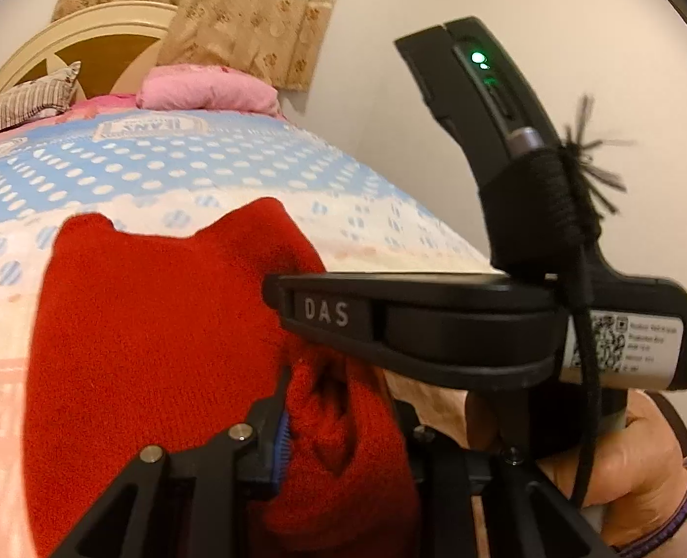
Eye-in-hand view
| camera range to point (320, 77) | 56.9 in |
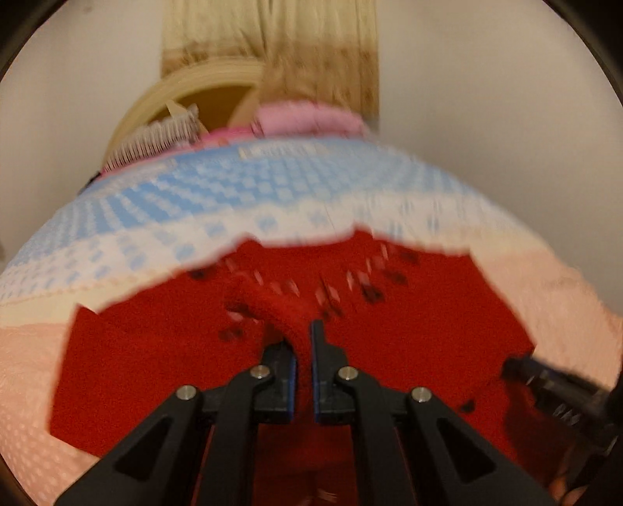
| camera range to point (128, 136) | 40.2 in |
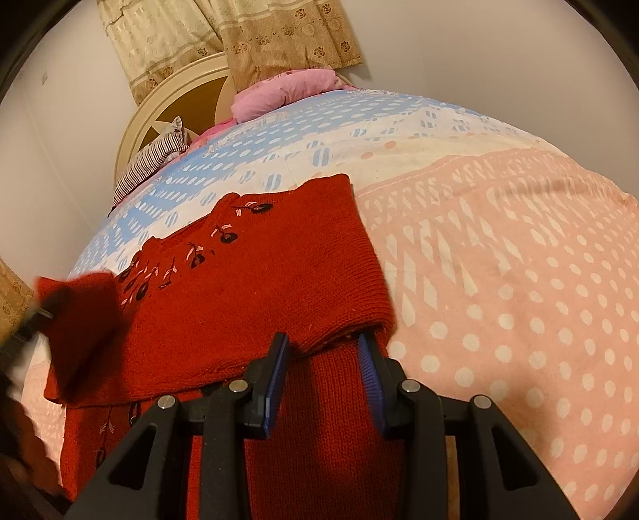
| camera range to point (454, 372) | 3.6 in |
